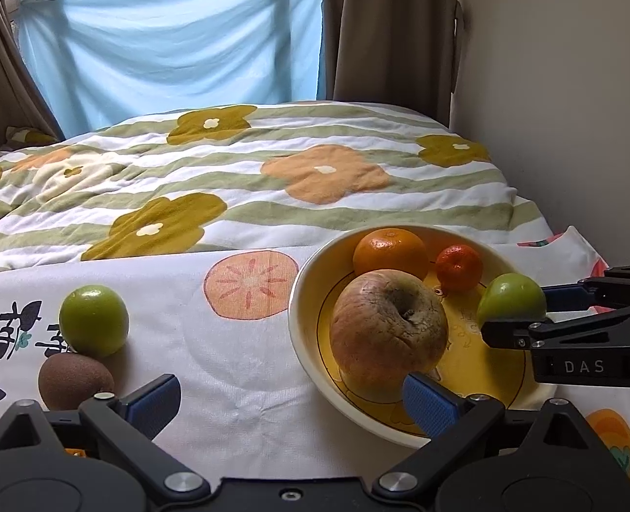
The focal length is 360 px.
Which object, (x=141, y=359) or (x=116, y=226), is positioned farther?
(x=116, y=226)

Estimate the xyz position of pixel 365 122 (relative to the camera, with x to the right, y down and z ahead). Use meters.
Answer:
(0.161, -0.417, 1.073)

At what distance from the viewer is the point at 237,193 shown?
2.462 feet

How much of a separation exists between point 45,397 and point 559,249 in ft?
1.62

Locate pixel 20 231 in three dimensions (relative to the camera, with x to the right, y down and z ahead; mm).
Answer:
(-741, -86, 699)

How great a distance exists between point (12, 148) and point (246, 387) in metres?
1.71

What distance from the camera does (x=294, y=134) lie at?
99.6cm

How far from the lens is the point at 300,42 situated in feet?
4.41

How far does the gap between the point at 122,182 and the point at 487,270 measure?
2.883 feet

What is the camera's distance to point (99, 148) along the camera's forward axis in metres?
0.98

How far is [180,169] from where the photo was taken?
2.803 feet

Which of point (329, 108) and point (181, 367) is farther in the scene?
point (329, 108)

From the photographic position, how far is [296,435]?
0.20m

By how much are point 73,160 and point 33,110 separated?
2.175 ft

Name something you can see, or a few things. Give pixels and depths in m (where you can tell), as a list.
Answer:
- kiwi (76, 381): 0.184 m
- wall (590, 79)
- wrinkled apple (388, 330): 0.184 m
- small mandarin (459, 266): 0.275 m
- white printed cloth (225, 362): 0.241 m
- green fruit (510, 296): 0.215 m

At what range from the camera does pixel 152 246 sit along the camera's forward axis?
2.012 feet

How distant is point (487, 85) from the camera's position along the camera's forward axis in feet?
3.52

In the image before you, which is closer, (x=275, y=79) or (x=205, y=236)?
(x=205, y=236)
